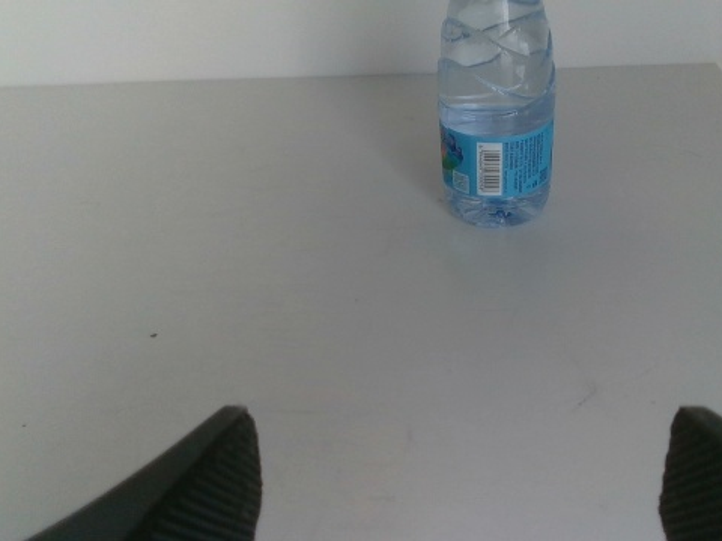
<question>Give the along-axis distance from the fingertip plane to the bottle. [metres]</question>
<answer>0.275</answer>
<question>What two moves in the plane normal to the approach direction would put the TCP in line with the bottle? [metres]</question>
<answer>right 0.030 / up 0.027</answer>
